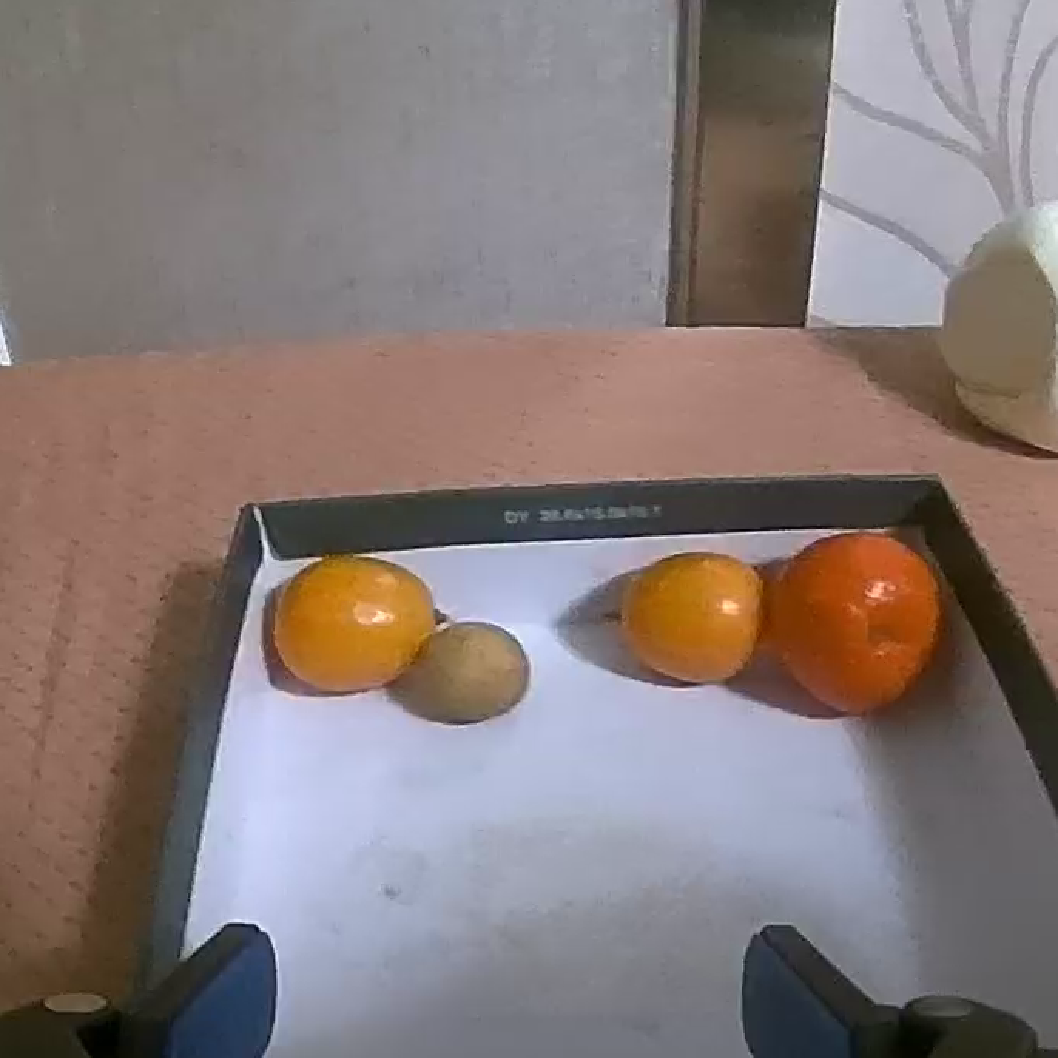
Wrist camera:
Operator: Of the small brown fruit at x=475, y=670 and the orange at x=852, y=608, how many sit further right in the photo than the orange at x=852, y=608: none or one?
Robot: none
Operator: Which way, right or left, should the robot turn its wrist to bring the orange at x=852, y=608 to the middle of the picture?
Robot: right
